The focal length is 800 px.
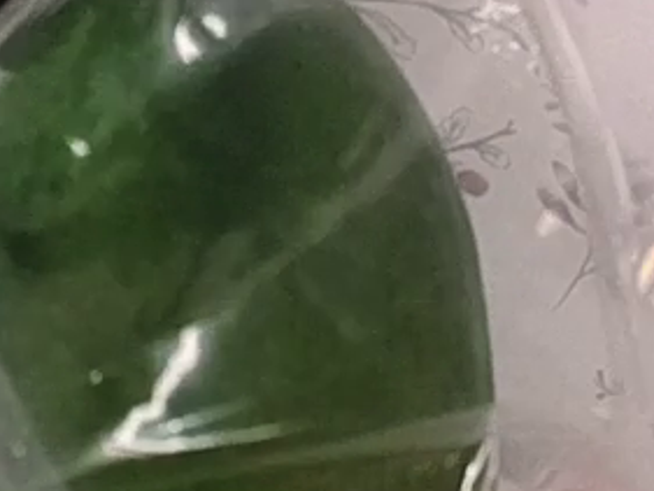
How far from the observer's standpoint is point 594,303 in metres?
0.181

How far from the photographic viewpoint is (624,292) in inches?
7.14

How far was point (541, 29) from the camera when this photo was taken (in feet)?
0.632

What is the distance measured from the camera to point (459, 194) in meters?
0.188
